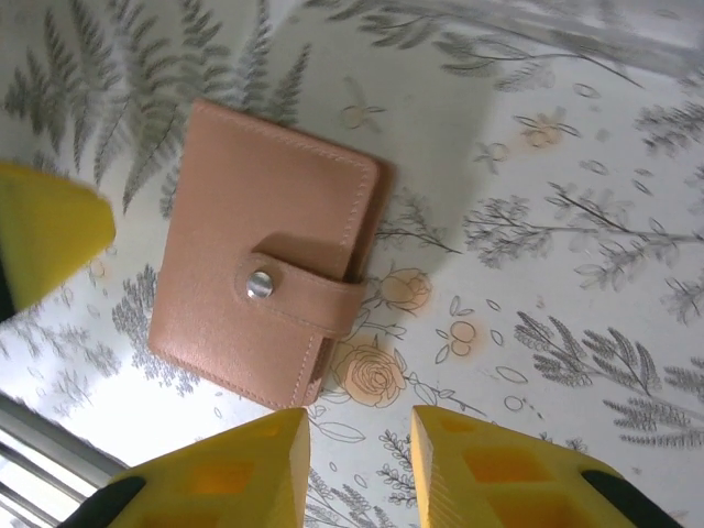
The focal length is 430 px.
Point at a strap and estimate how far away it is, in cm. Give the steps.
Location: (297, 297)
Endpoints: (235, 278), (357, 313)
Span in the image = sqrt((357 - 235)**2 + (313 - 278)**2) = 127 px
Actual span ~ 4.5 cm
Distance = focal length * actual span / span in the image = 430 * 4.5 / 127 = 15.2 cm
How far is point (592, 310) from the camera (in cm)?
14.3
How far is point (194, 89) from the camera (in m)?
0.171
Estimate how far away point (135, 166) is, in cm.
18.7
